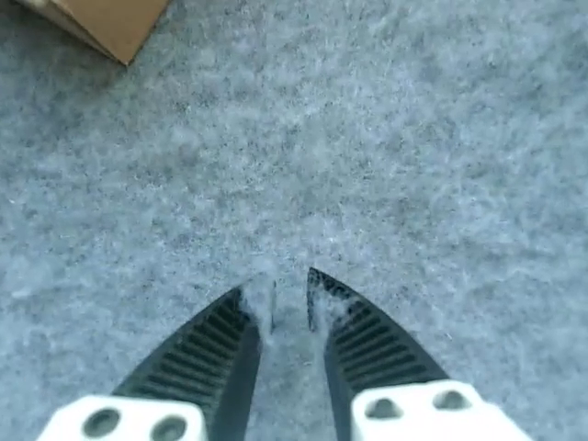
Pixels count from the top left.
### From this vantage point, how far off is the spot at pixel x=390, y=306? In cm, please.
12.8 cm.

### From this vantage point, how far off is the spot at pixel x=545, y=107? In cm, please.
12.6 cm.

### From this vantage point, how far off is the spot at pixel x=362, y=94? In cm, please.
13.4 cm.

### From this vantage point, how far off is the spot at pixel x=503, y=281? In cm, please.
12.4 cm.

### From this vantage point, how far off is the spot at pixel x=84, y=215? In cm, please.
14.2 cm.

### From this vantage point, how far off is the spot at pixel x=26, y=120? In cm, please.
14.7 cm.

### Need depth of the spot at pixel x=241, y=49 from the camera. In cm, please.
The depth is 14.0 cm.

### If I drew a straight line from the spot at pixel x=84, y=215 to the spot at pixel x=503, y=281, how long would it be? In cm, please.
About 13.7 cm apart.

